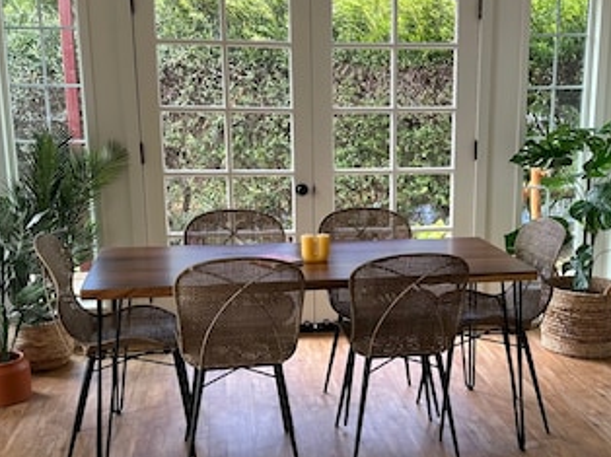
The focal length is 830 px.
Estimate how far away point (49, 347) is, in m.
4.176
